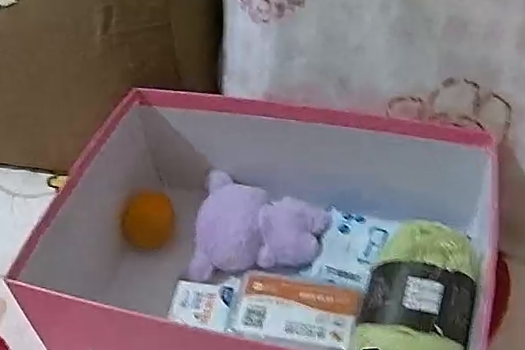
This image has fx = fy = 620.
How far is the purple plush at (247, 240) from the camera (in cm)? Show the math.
True span ≈ 9.3 cm
Edge pixels: (196, 222), (308, 262)
Apparent span = √((308 − 196)² + (262 − 222)²) = 119 px
Depth = focal length × true span ÷ apparent span = 620 × 9.3 ÷ 119 = 48.5 cm
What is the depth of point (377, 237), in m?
0.466
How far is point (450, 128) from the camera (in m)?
0.418
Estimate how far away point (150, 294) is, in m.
0.480
